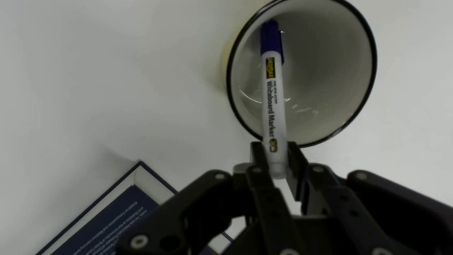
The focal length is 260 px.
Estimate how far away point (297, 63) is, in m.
0.240
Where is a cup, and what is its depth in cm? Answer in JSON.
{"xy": [323, 114], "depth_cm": 21.1}
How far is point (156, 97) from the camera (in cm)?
24.4
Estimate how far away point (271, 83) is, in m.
0.179
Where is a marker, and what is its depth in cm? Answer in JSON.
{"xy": [274, 119], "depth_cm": 16.8}
